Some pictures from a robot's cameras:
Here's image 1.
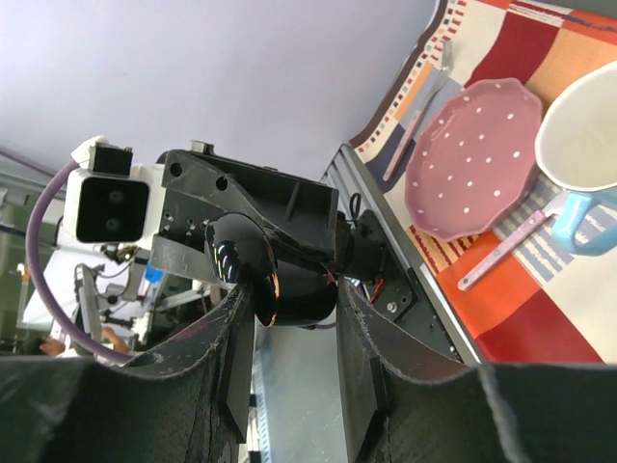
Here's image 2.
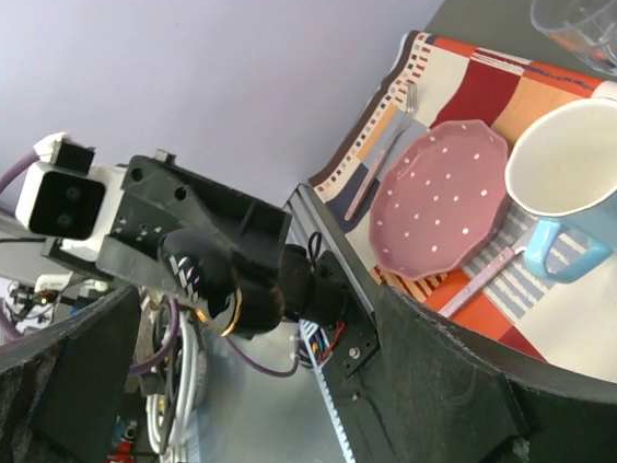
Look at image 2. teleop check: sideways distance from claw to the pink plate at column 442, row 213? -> The side-to-side move that centers the gripper on the pink plate at column 442, row 213 is 20.2 centimetres right.
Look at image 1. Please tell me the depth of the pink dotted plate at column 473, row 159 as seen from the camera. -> The pink dotted plate at column 473, row 159 has a depth from the camera of 44.5 centimetres.
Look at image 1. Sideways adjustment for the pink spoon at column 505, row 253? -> The left/right gap between the gripper fingers and the pink spoon at column 505, row 253 measures 20.4 centimetres right.
